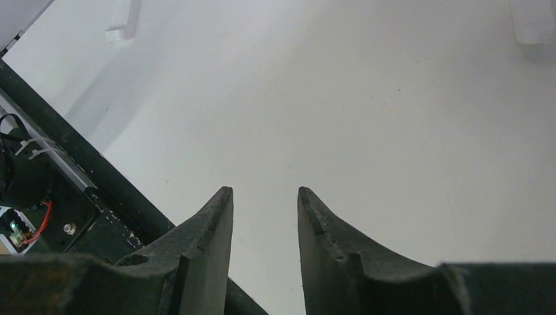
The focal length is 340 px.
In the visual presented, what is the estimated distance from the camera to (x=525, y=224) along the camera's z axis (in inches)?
12.94

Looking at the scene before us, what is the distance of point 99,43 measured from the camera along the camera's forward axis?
0.493 meters

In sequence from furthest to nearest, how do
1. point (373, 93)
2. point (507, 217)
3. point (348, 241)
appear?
point (373, 93) > point (507, 217) > point (348, 241)

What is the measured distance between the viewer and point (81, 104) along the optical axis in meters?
0.470

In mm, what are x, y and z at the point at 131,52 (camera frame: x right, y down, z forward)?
(-210, -150, 475)

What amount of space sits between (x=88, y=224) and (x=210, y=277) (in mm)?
386

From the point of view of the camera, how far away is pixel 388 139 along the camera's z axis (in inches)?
14.77

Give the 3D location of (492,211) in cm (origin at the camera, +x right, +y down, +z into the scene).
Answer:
(21.1, 5.4, 33.7)

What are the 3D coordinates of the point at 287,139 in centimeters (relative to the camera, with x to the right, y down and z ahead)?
(1.1, -2.2, 39.8)

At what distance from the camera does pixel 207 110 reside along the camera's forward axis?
428mm

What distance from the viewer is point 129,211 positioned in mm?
421

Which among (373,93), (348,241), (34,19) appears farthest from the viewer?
(34,19)

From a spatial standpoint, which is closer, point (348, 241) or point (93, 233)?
point (348, 241)

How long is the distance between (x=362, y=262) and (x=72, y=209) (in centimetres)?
43.6

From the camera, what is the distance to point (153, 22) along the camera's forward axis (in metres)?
0.483

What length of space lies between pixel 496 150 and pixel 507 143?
13 mm

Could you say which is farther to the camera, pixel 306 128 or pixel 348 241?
pixel 306 128

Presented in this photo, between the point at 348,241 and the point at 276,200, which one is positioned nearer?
the point at 348,241

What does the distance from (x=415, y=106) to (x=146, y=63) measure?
35.6 centimetres

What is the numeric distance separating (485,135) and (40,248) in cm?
53.6

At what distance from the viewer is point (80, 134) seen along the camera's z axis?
1.491 feet

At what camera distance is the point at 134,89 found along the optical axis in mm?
458

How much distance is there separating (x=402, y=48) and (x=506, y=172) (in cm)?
17.5
